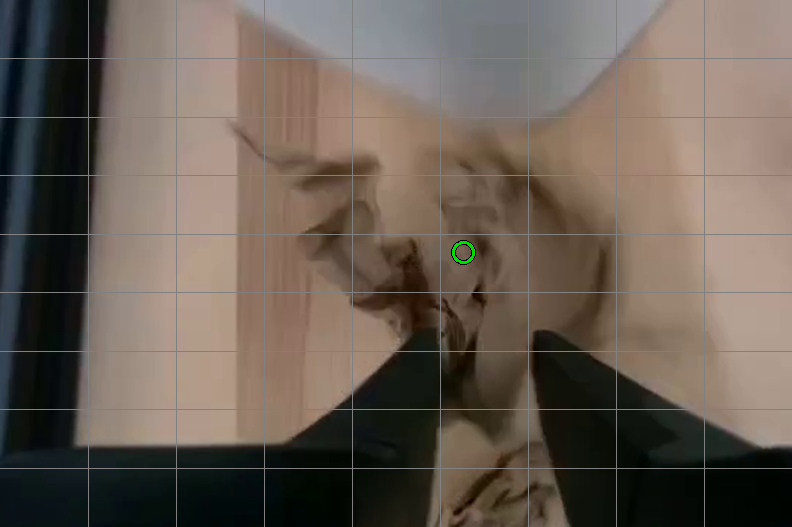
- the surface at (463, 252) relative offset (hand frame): Left 0.3 in, up 0.7 in, forward 0.9 in
